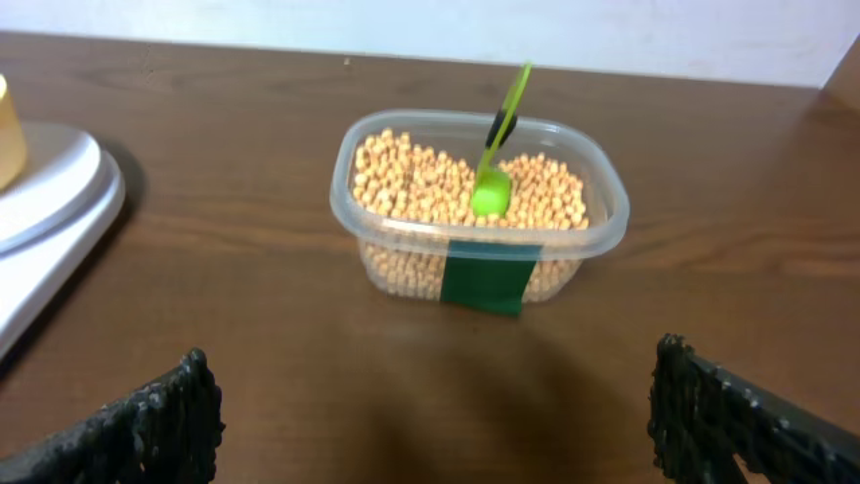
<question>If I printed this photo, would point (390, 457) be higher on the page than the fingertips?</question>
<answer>no</answer>
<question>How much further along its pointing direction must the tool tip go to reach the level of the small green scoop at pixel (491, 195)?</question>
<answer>173 millimeters</answer>
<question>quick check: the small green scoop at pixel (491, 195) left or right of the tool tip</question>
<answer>right</answer>
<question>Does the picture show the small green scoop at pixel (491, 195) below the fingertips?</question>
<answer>no</answer>
